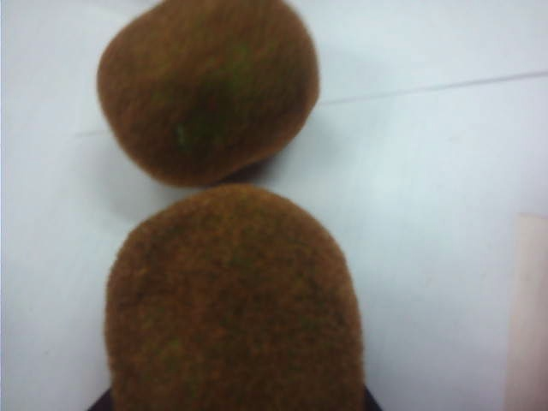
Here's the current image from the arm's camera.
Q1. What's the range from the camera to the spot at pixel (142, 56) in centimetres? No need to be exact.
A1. 11 centimeters

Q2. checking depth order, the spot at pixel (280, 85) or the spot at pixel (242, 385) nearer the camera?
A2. the spot at pixel (242, 385)

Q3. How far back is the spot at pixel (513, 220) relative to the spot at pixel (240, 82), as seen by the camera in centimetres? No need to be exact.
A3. 3 centimeters

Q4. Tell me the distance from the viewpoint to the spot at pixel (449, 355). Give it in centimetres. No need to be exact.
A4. 12 centimeters

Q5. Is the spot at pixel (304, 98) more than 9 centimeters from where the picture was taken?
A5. yep

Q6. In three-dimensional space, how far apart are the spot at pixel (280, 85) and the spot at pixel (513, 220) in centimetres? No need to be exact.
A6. 9 centimeters

